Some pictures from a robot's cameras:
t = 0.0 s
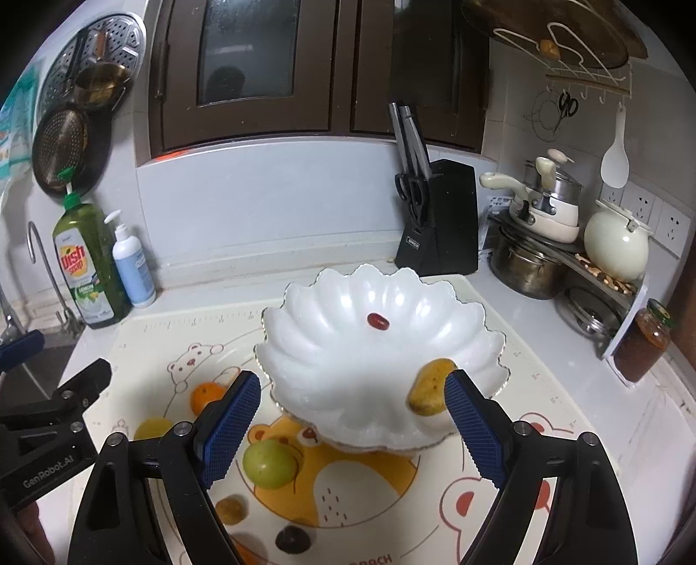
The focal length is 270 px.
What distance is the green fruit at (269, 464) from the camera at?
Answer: about 18.6 cm
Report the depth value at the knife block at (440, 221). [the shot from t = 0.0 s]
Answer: about 43.6 cm
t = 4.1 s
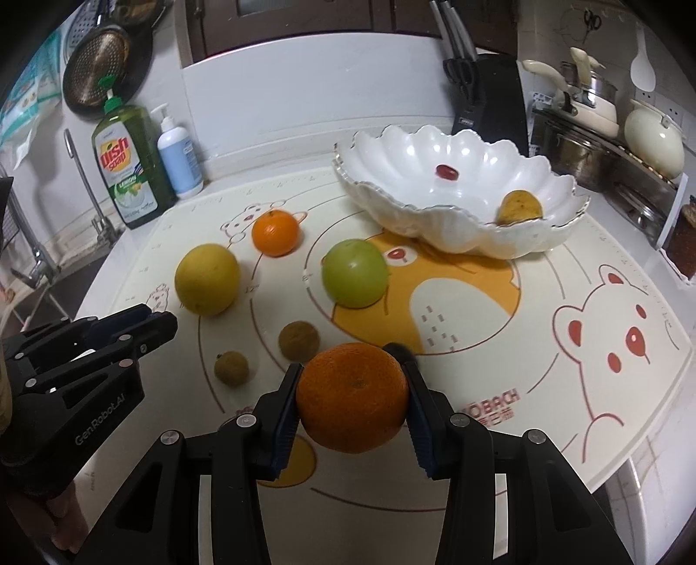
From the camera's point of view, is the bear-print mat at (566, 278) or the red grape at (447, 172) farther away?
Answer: the red grape
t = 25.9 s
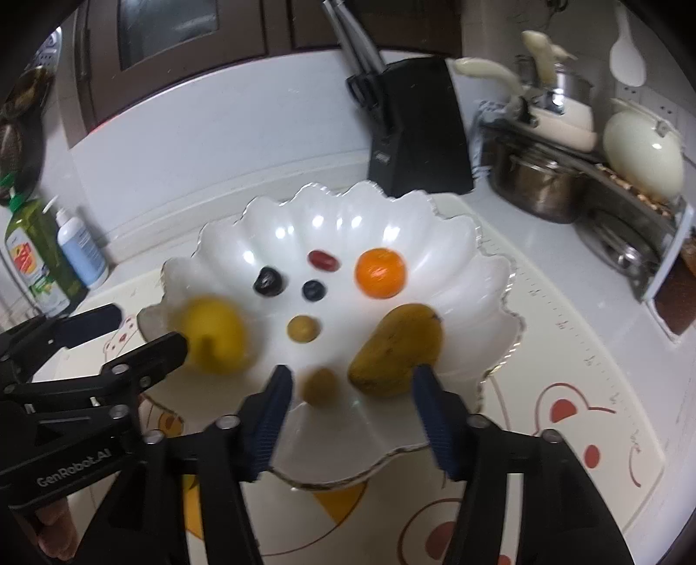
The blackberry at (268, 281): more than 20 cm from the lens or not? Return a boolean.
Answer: true
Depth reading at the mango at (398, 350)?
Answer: about 16.1 cm
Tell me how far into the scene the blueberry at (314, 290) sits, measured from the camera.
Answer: about 23.7 cm
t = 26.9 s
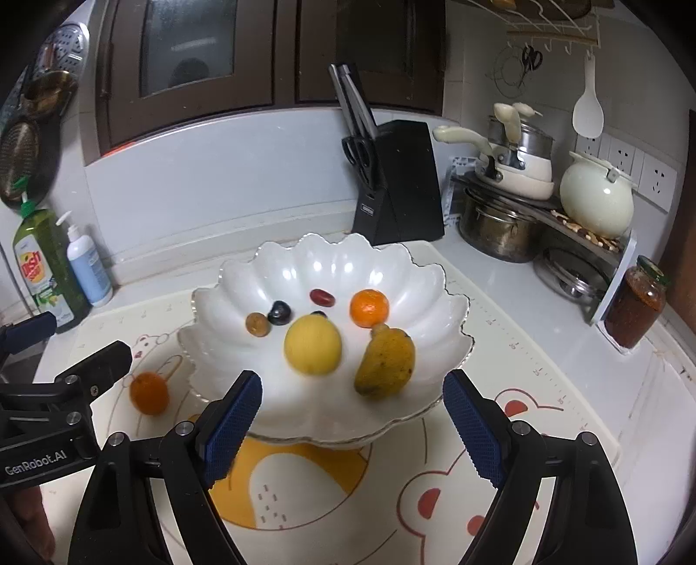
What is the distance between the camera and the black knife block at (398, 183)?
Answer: about 39.9 cm
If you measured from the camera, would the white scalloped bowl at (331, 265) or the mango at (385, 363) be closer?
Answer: the mango
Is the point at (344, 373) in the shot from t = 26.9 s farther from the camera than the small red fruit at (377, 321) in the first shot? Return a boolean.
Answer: false
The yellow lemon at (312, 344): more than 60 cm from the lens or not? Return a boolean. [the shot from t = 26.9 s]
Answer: false
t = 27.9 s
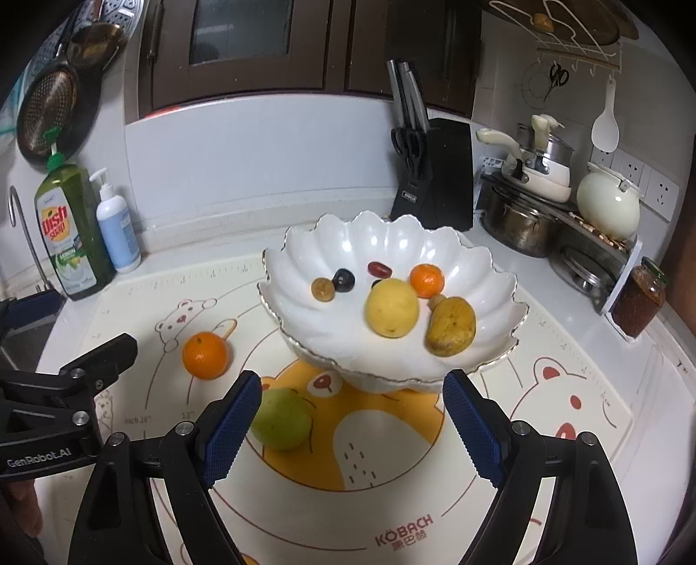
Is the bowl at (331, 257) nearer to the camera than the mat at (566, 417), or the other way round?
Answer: the mat
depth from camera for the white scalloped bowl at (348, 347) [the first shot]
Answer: about 34.9 cm
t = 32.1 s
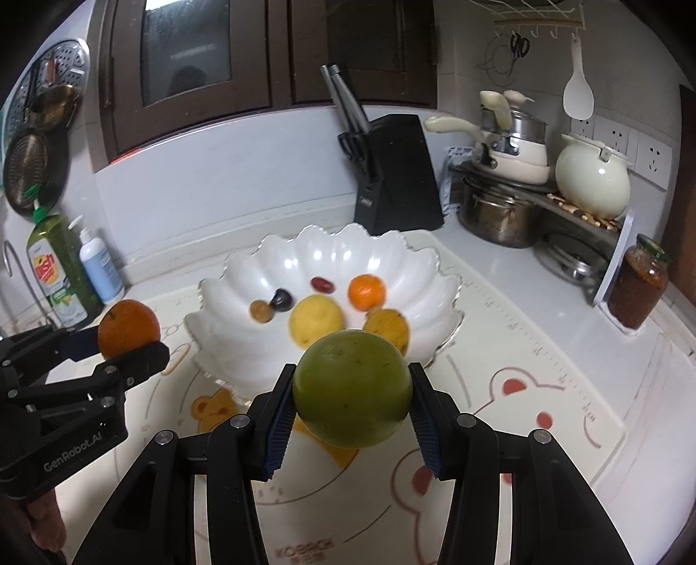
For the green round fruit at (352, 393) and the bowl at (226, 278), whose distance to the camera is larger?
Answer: the bowl
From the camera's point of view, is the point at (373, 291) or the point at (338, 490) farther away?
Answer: the point at (373, 291)
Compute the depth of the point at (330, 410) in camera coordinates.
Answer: about 8.6 cm
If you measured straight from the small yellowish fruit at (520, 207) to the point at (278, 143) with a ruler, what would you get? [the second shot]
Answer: about 41.9 cm
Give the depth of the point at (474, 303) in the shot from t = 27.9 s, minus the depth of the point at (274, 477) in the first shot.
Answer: 12.4 cm
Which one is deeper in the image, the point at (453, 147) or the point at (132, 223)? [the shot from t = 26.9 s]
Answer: the point at (453, 147)
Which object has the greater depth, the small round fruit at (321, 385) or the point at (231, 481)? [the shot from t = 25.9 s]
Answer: the small round fruit at (321, 385)
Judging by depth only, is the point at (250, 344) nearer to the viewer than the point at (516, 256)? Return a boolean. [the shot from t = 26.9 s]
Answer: true
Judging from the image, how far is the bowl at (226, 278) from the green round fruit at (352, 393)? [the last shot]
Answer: about 27.9 cm
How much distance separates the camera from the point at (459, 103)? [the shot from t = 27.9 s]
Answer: about 50.9 cm
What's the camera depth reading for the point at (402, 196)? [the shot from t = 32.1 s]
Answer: about 44.0 cm
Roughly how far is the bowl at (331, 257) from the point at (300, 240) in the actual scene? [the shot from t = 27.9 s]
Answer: about 5.0 cm
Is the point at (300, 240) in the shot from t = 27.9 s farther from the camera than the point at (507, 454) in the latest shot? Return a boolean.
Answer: true
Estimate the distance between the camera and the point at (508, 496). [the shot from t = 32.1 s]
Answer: about 14.7 cm
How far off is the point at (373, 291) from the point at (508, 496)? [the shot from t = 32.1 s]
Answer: about 25.6 cm
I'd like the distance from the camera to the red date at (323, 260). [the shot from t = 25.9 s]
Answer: about 26.1 cm
